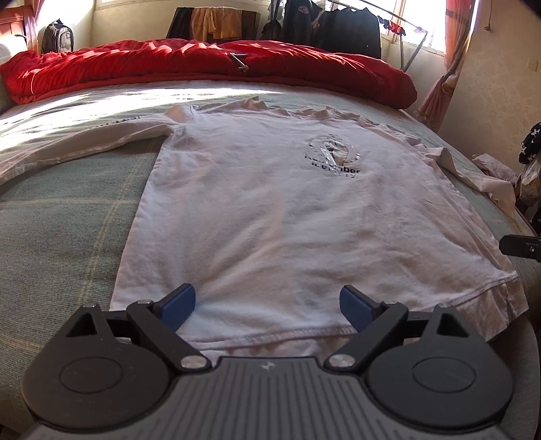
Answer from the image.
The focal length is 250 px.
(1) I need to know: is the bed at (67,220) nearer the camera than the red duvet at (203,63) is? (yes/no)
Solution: yes
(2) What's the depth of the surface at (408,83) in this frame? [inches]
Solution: 32.0 inches
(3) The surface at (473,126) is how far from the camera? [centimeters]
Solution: 127.7 centimeters
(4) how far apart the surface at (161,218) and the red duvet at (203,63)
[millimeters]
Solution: 716 millimeters
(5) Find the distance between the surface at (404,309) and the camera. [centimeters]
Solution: 8.2 centimeters
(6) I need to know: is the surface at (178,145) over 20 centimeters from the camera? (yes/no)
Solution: yes
